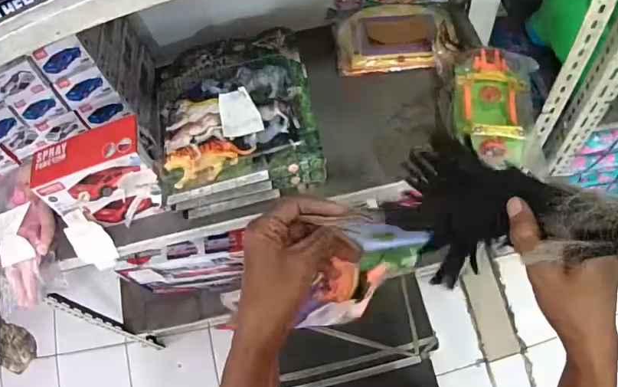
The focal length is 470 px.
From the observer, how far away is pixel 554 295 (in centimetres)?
24.3

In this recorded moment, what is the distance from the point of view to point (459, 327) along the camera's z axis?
1258 mm

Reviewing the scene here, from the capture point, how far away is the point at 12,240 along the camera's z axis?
0.706 metres

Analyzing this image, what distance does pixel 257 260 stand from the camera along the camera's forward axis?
1.091 feet

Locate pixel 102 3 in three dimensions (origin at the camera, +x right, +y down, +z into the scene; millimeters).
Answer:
(-169, -150, 327)

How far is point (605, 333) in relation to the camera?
23.9 centimetres

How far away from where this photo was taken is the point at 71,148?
0.623 metres

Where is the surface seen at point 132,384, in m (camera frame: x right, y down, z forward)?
(-0.608, 0.620, 1.403)

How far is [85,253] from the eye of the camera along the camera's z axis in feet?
2.426

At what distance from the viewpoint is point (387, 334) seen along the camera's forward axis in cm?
101.1

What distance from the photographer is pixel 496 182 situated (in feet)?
0.952
